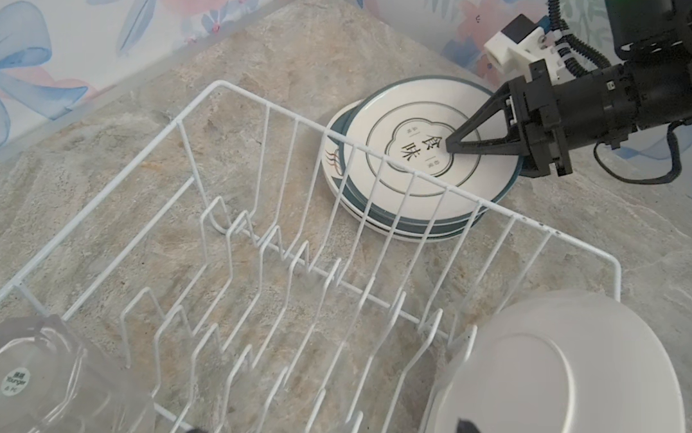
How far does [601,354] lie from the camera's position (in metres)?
0.232

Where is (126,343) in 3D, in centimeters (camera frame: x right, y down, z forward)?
(-17.0, 9.2, 32.8)

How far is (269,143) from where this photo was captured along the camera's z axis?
474 mm

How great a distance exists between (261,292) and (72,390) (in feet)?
0.581

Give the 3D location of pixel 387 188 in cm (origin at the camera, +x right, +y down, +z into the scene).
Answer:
(4.0, -2.6, 43.6)

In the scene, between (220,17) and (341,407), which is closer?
(341,407)

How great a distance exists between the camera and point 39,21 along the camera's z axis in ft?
1.311

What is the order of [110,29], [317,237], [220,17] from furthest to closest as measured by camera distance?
[220,17] > [110,29] > [317,237]

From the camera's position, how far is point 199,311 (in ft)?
1.168

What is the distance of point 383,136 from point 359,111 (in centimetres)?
3.6

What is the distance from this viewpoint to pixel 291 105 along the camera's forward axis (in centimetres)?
51.3

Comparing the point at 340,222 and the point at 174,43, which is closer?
the point at 340,222

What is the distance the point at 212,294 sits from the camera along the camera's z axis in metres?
0.365

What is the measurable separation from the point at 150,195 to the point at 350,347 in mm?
232

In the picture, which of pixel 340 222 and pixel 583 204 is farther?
pixel 583 204

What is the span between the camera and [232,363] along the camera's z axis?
1.108ft

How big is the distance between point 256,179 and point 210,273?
110 mm

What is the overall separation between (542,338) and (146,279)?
303 mm

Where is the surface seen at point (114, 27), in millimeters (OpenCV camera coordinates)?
(-263, -199, 469)

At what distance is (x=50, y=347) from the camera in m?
0.219

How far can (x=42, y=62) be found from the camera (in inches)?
16.62

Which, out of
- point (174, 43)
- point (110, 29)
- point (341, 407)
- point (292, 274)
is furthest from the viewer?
point (174, 43)

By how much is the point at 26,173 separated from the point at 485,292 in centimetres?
45.0
